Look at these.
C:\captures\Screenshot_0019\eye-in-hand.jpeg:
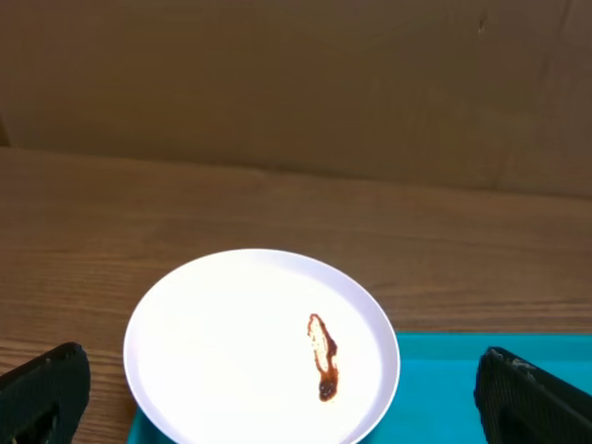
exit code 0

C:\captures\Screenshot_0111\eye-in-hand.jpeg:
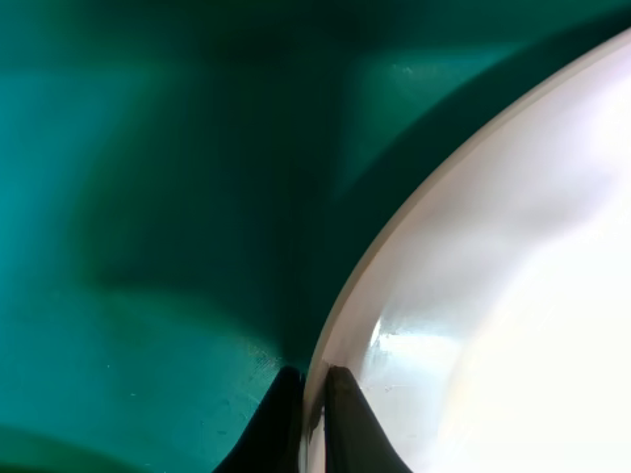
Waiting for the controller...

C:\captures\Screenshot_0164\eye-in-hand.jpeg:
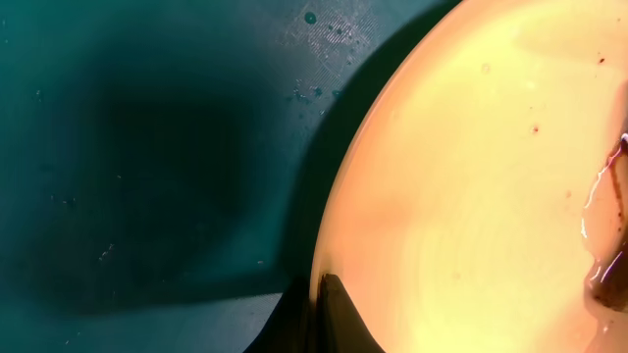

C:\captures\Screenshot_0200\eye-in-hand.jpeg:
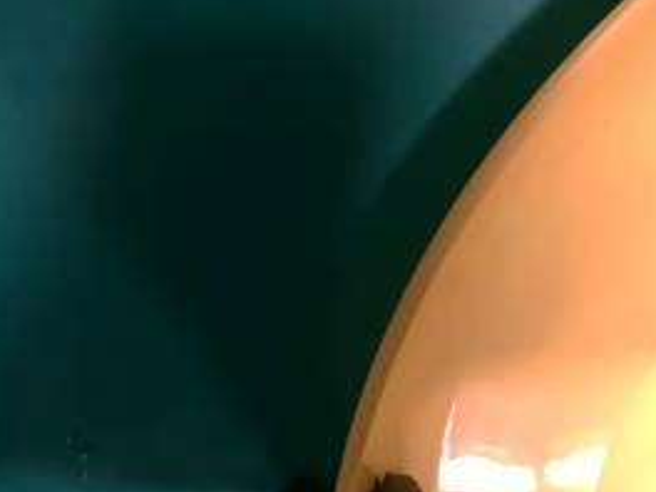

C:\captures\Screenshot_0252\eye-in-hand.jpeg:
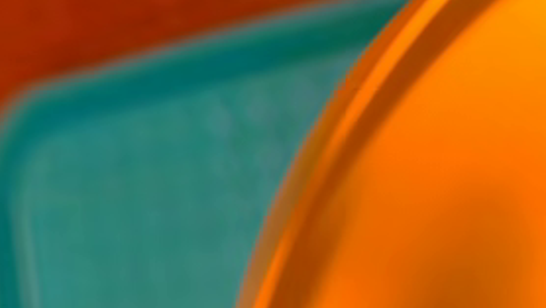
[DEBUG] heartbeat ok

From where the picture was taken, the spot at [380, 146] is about 9.3 cm away.
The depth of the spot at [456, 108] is 9.5 cm.
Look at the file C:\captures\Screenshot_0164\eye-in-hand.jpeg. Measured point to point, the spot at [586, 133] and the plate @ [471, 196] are 4.6 cm apart.
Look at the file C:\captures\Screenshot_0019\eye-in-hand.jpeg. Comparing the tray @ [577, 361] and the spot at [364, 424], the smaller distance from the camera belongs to the spot at [364, 424].
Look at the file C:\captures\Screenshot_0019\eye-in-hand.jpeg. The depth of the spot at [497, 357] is 8.9 cm.
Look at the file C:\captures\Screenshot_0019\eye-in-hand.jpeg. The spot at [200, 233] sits 45.7 cm from the camera.
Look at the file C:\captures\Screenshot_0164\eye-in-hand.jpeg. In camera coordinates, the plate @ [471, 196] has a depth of 10.4 cm.
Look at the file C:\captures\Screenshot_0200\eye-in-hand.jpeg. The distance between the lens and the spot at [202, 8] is 8.6 cm.
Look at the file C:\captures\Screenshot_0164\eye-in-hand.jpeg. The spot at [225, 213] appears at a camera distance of 9.1 cm.
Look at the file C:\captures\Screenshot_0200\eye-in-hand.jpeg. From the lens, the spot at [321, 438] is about 10.1 cm away.
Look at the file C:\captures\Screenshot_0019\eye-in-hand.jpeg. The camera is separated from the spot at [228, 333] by 30.9 cm.
